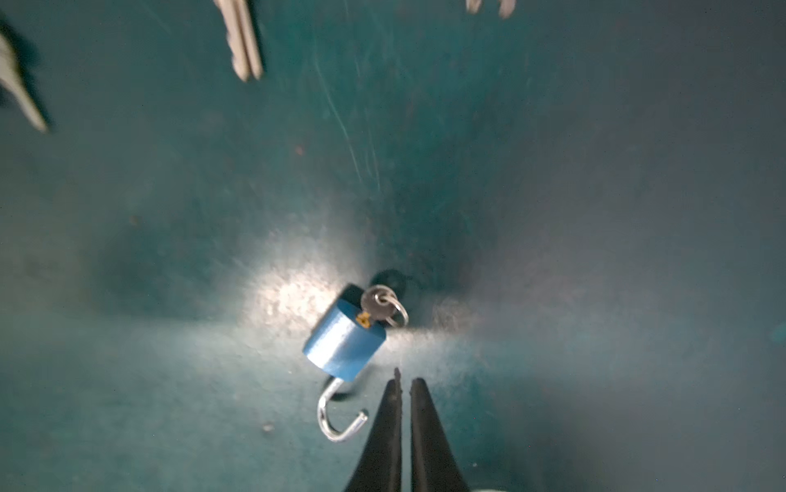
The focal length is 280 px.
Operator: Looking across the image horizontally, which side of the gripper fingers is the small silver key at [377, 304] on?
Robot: Left
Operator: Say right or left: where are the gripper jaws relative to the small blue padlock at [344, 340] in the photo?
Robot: Right
